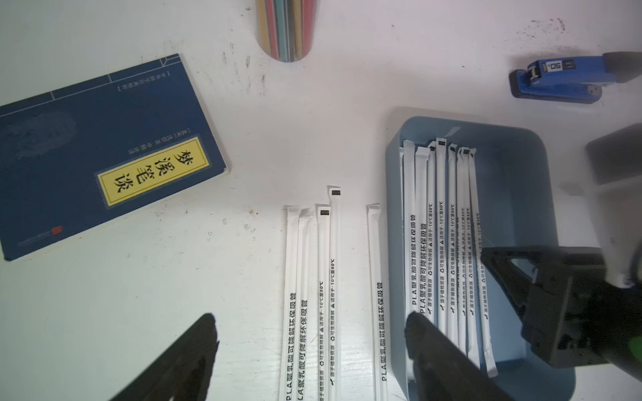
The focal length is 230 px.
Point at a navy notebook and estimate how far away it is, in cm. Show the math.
Pixel: (105, 144)
Edge pixels: (64, 87), (117, 216)
Size in pixels = √((117 - 64)² + (216 - 87)²) = 139 px
Real size ≈ 12.9 cm
Depth = focal length · real size / size in pixels = 230 · 12.9 / 139 = 21.3 cm
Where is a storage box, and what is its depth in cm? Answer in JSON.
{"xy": [513, 180], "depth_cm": 28.6}
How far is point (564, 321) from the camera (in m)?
0.15
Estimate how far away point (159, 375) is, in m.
0.06
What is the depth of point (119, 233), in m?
0.21
